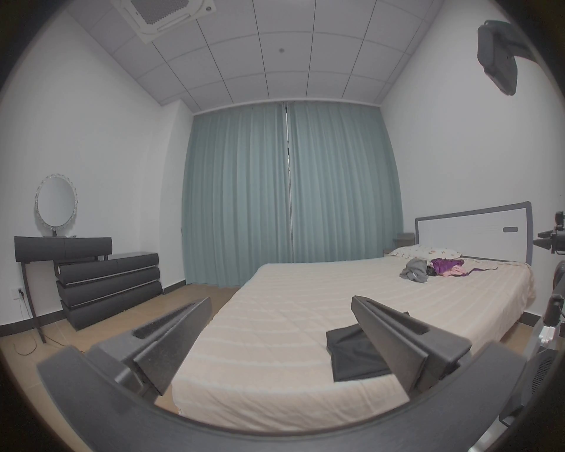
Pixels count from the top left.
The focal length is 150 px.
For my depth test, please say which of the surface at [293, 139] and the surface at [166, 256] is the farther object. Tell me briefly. The surface at [293, 139] is more distant.
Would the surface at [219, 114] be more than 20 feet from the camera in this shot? No
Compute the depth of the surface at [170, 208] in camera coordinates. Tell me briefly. It's 6.0 feet away.
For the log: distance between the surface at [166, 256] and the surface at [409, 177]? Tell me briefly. My estimate is 11.4 feet.
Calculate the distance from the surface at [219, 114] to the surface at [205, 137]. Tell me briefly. Straight line: 1.7 feet.
